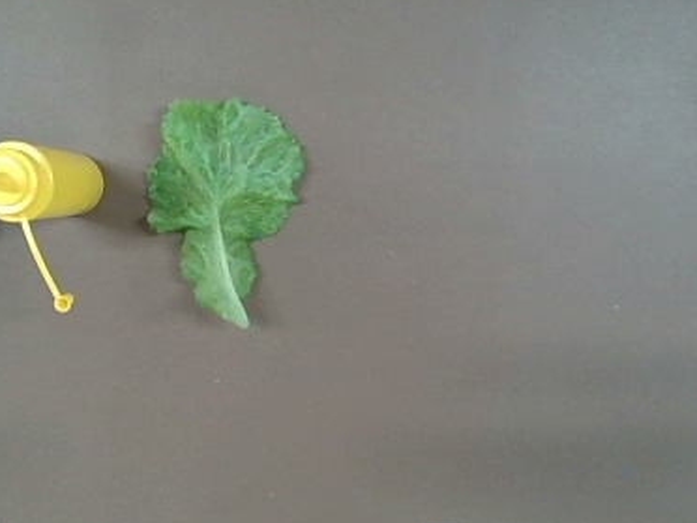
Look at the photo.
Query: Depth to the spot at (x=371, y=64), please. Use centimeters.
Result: 55.8 cm
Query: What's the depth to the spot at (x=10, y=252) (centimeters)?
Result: 54.5 cm
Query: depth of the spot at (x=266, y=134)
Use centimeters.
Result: 54.5 cm
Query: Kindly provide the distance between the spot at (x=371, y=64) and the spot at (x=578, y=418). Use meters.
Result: 0.326 m
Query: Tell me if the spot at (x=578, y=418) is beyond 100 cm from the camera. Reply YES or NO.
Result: NO
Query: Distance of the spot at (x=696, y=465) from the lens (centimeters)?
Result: 61.9 cm
